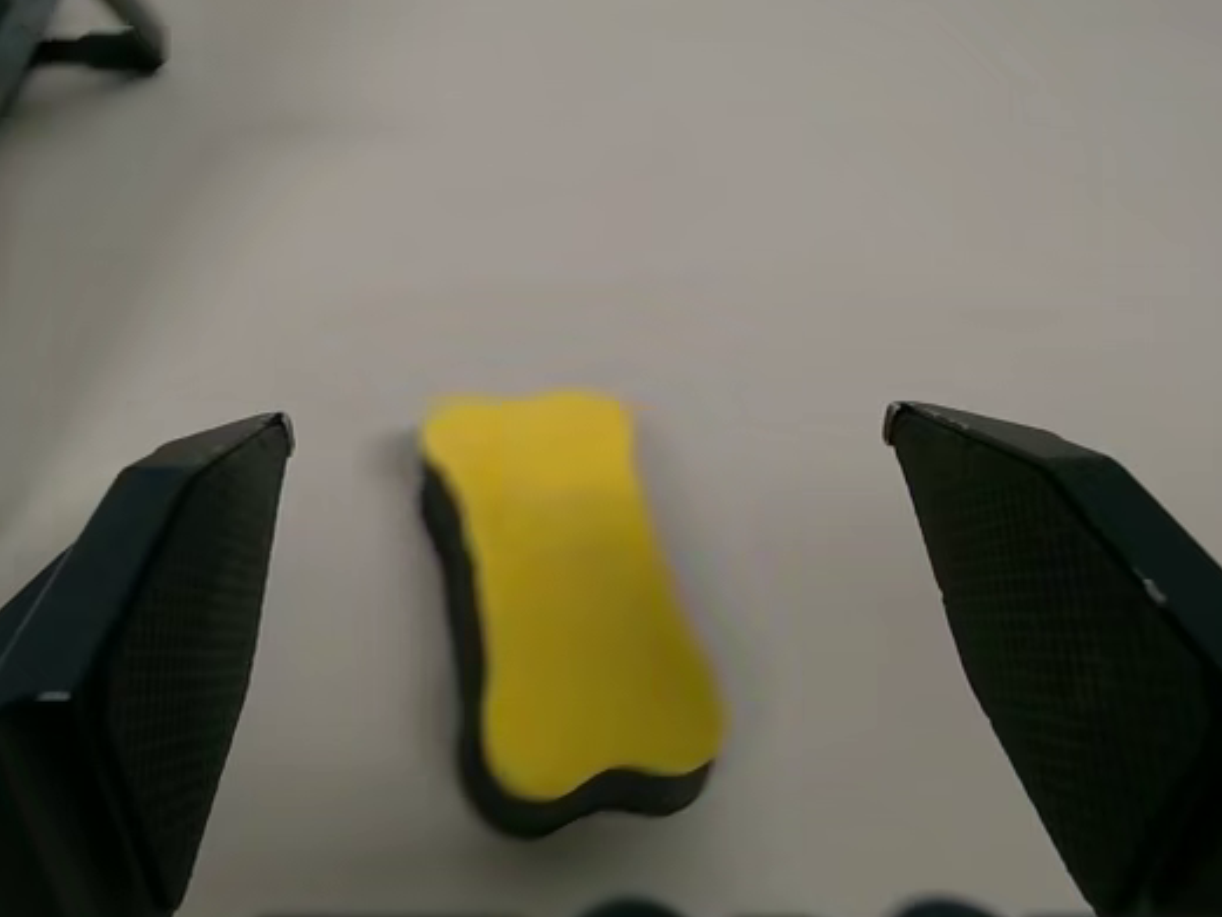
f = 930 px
[request] Along its longest axis, how long is the yellow eraser?
[reply] Approximately 7.1 centimetres
[request] Would you mind estimating how wide the yellow eraser is?
[reply] Approximately 3.8 centimetres
[request] What's the depth of the yellow eraser in this frame?
[reply] Approximately 14.4 centimetres
